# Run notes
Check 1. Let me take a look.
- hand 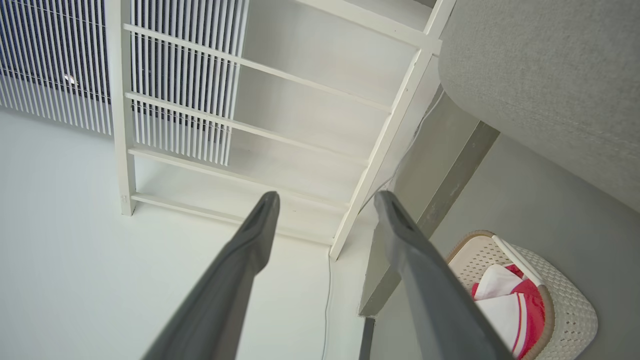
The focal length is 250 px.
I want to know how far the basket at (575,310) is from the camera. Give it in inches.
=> 13.1
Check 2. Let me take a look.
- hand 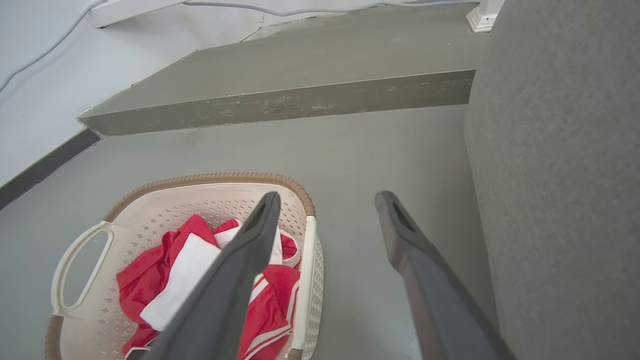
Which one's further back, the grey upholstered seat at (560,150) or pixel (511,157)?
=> pixel (511,157)
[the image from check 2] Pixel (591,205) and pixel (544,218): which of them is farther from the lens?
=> pixel (544,218)
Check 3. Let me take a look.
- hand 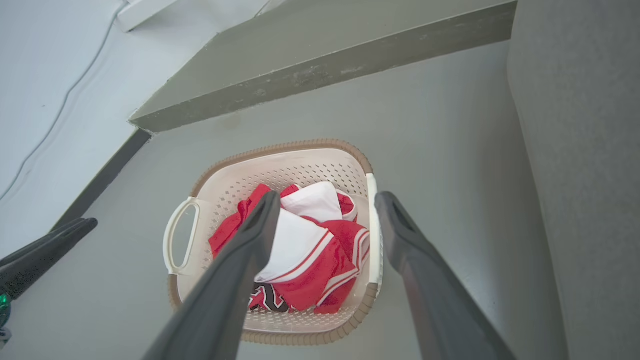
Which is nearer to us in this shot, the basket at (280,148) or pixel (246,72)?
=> basket at (280,148)
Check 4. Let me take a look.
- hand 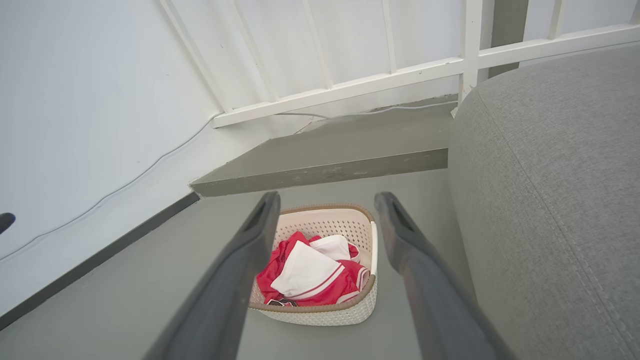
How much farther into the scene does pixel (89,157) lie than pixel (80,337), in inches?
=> 4.2
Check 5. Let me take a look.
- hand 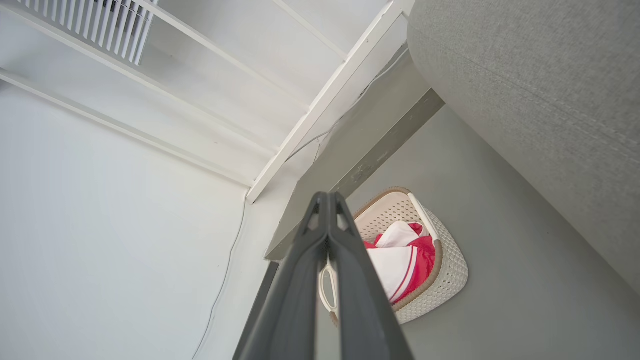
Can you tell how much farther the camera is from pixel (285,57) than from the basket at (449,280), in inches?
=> 21.1
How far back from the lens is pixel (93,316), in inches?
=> 29.4
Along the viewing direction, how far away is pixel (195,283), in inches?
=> 36.1
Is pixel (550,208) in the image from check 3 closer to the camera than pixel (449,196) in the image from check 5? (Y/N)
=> Y.
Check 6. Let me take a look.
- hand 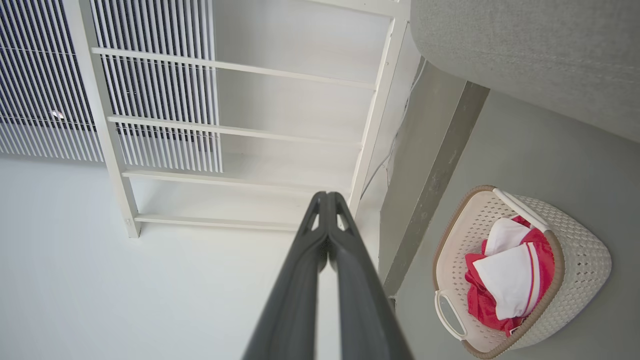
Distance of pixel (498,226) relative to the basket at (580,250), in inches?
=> 6.8
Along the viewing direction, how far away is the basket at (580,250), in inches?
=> 12.8
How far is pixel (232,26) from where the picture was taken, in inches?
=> 33.6
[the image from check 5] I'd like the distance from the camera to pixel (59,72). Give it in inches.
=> 28.5
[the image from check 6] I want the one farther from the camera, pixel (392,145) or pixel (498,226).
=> pixel (392,145)
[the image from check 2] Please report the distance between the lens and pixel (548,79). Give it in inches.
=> 5.6
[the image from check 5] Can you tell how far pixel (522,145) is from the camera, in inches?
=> 8.7
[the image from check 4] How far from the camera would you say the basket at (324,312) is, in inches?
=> 14.9
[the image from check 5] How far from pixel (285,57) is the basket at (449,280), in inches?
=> 35.2
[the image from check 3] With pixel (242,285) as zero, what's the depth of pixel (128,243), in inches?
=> 21.5
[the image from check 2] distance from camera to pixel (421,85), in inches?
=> 17.4
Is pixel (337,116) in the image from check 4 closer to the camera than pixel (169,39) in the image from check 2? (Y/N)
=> N.
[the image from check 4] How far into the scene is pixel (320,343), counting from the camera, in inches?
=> 18.6
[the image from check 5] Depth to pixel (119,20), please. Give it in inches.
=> 27.3
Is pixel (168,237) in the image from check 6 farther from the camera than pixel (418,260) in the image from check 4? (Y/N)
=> Y.
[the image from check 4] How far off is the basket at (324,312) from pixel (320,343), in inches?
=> 5.8
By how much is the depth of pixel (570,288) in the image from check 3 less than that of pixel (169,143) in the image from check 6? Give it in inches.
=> 27.9
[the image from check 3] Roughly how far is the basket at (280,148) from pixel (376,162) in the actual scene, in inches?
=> 6.9
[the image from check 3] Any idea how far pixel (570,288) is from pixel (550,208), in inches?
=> 2.5
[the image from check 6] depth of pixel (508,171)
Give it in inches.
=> 21.7
